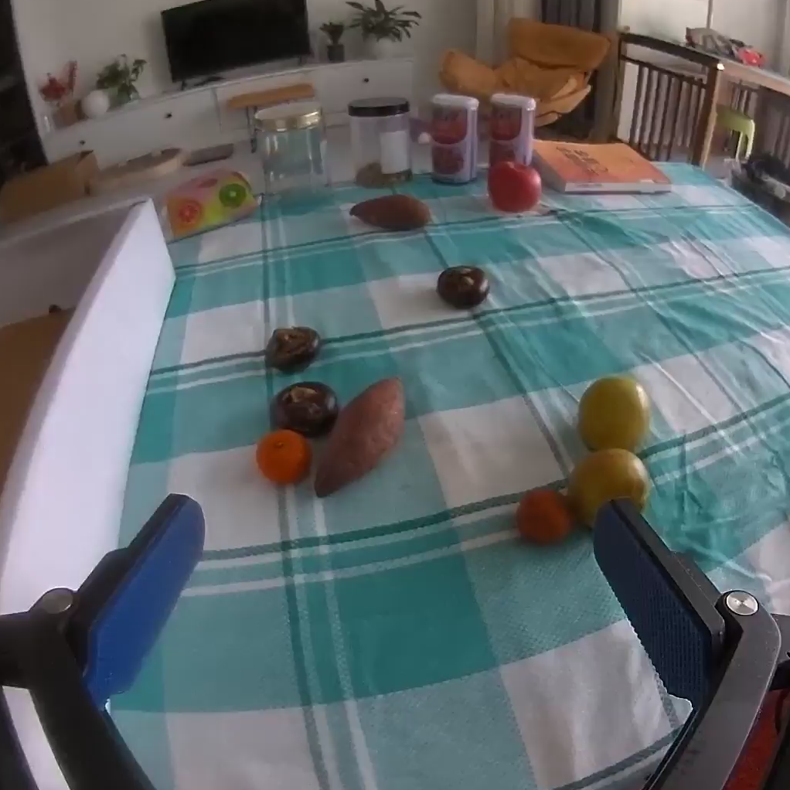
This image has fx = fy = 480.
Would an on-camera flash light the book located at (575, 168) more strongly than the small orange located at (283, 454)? no
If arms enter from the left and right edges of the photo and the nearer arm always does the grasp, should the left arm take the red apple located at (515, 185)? no
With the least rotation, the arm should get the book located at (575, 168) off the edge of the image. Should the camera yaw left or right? left
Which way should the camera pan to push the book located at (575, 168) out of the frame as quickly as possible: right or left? left
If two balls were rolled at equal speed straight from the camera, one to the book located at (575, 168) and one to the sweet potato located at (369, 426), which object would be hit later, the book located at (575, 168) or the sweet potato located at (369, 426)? the book
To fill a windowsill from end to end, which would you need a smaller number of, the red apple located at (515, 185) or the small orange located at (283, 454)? the red apple
